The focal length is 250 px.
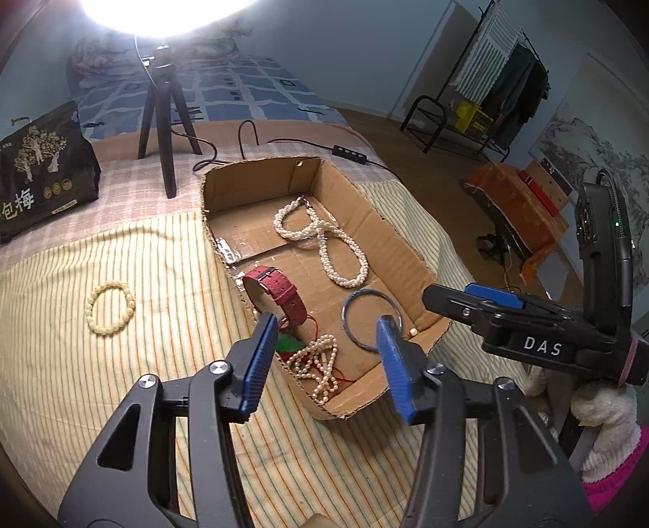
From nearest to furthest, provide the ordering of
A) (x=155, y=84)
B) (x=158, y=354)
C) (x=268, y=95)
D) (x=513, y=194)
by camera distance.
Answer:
(x=158, y=354)
(x=155, y=84)
(x=268, y=95)
(x=513, y=194)

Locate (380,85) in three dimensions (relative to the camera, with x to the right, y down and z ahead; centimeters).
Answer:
(44.1, -136.0, 162.6)

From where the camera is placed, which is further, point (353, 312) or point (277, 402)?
point (353, 312)

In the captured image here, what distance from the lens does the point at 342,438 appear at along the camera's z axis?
18.0 centimetres

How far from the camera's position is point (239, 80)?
68.5 cm

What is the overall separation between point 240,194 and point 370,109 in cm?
195.3

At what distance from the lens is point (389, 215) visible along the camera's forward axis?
38.4 cm

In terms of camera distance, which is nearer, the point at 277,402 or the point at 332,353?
the point at 277,402

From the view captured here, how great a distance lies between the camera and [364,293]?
275mm

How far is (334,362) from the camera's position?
217 millimetres

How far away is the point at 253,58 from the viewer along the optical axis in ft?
3.273

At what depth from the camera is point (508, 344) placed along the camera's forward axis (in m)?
0.094

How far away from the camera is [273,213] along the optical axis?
0.306m

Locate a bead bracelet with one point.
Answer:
(109,303)

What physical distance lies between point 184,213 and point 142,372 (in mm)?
189

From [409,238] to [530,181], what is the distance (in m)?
1.711

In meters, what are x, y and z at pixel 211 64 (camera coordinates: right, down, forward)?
(-0.462, -0.778, 0.716)

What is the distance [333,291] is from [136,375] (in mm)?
217
